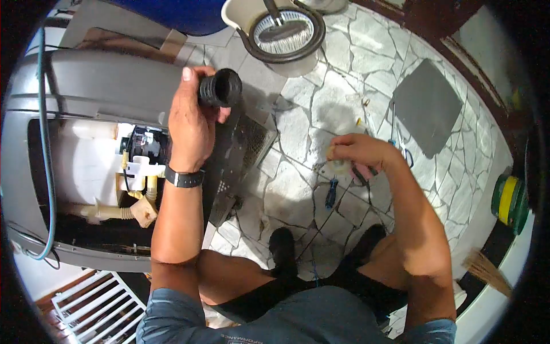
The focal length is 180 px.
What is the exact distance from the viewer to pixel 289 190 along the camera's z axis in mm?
680

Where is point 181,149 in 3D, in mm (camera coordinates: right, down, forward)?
(-112, -25, 202)

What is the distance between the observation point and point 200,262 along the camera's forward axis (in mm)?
327

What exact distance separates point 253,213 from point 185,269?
0.47 meters

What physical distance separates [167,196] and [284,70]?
608 mm

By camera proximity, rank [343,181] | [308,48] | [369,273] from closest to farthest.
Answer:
[369,273], [308,48], [343,181]

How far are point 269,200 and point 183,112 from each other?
22.45 inches

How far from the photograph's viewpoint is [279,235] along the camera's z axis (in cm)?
71.6

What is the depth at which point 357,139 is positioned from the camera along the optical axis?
0.30 m

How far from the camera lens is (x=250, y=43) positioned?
44.4 centimetres

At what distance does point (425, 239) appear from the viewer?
17.6cm

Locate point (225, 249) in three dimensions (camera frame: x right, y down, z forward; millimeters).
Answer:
(-224, 397, 798)

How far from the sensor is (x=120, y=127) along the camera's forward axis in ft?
1.10

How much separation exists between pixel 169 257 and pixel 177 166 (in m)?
0.17

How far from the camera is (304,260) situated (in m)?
0.69

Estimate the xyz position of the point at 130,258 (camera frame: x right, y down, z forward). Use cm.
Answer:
(-33.6, 21.4, 28.3)

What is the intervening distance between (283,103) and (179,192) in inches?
21.01

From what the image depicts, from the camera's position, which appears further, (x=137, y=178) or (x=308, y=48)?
(x=308, y=48)

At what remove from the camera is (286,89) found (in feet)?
2.08

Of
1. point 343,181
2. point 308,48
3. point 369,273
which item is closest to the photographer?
point 369,273

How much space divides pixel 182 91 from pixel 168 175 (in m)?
0.12
